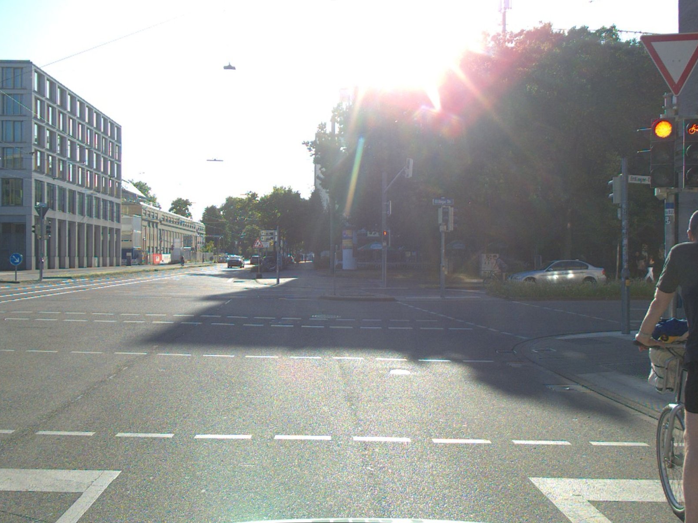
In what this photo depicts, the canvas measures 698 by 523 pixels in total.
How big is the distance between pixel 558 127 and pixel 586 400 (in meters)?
37.3

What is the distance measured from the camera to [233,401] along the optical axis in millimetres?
7664

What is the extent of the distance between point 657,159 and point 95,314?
46.3 feet

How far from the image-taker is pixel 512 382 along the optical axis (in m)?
9.32

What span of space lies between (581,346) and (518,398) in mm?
4816

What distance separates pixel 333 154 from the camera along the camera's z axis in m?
47.7

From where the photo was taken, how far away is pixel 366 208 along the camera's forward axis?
46.2 m

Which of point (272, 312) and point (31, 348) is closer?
point (31, 348)

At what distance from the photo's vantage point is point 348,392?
8421 millimetres

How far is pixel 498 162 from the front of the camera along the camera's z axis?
42.1 m

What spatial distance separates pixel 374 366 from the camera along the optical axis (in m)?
10.4

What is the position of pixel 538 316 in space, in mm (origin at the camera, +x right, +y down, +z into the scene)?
(5114, 1422, 19185)

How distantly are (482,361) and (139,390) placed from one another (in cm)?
553

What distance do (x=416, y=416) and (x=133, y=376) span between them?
4.03 m

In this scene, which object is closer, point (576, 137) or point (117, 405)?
point (117, 405)

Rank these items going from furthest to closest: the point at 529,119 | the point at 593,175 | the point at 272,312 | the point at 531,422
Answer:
the point at 593,175, the point at 529,119, the point at 272,312, the point at 531,422

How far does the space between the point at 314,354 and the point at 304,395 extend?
352 centimetres

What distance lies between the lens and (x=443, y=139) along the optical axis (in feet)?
154

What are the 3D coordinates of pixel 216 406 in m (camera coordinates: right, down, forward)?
(-1.38, 1.44, 7.31)

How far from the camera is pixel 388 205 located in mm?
41950

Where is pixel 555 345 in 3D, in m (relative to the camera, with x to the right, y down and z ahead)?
(3.81, 1.48, 13.12)

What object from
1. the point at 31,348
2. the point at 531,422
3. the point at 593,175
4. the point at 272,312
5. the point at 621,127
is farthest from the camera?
the point at 621,127

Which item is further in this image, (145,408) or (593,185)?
(593,185)
